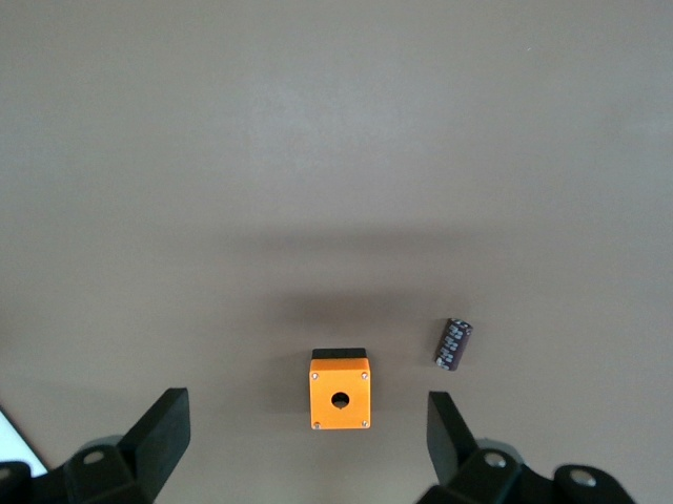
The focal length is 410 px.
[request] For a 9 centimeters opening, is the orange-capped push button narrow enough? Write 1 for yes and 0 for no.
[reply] 1
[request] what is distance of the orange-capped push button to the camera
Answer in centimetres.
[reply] 48.3
